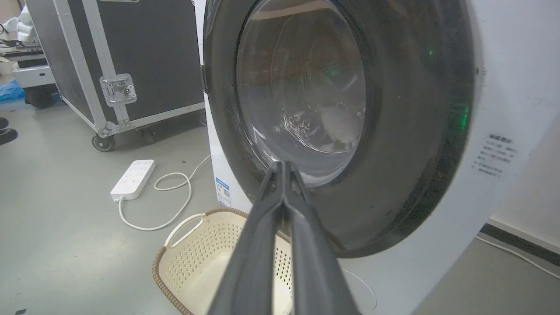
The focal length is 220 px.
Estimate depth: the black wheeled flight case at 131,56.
About 907 millimetres from the camera.
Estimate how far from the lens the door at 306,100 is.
Close to 425 millimetres.
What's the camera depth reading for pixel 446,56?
Somewhere near 195 millimetres.
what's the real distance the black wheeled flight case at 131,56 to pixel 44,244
It comes to 768 millimetres.
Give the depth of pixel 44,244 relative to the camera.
The camera is 619 millimetres from pixel 44,244.
